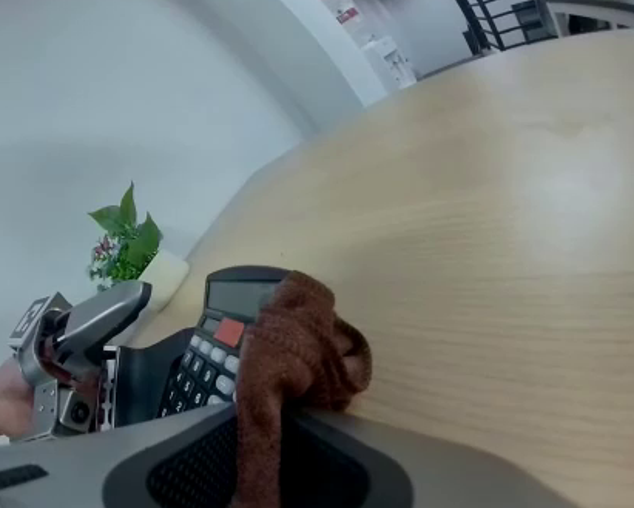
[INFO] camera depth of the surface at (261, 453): 0.07 m
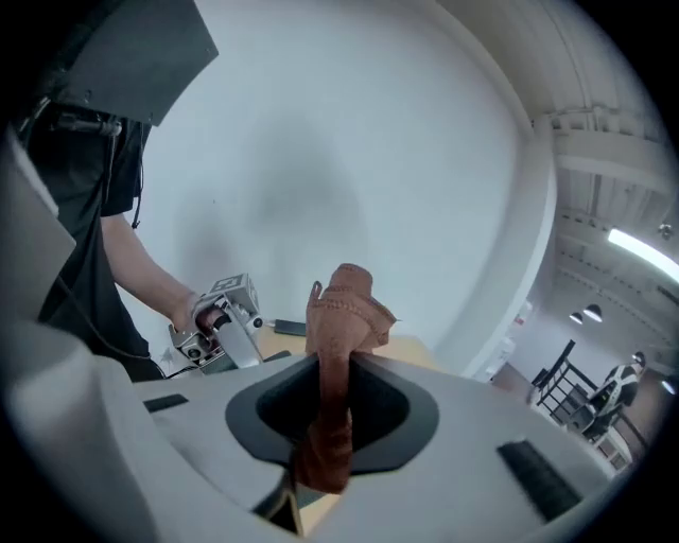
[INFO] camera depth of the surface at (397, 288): 0.72 m
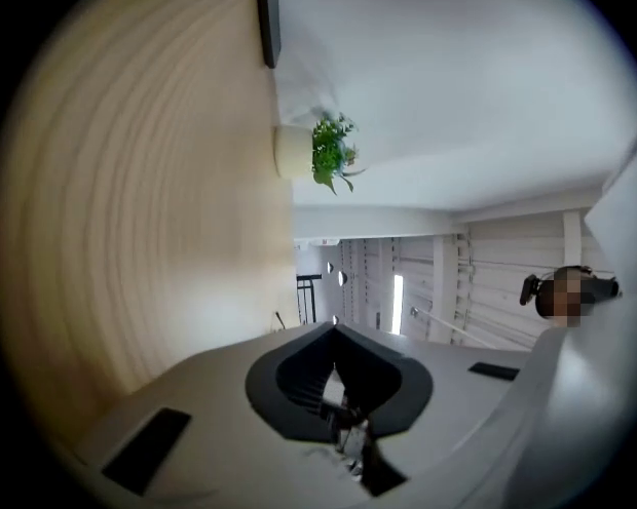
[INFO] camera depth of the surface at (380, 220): 1.39 m
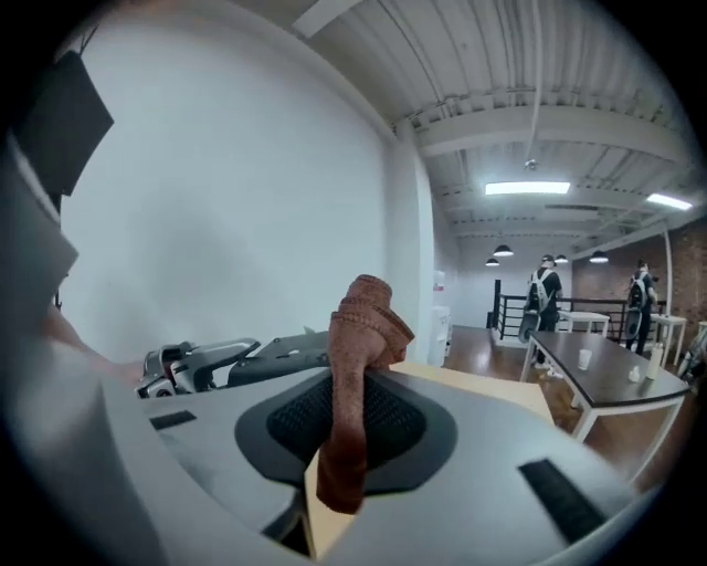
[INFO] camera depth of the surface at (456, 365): 2.07 m
